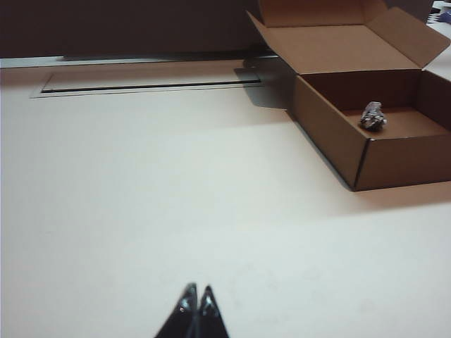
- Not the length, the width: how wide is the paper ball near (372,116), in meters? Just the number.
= 0.033
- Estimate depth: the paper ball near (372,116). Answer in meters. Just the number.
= 0.440
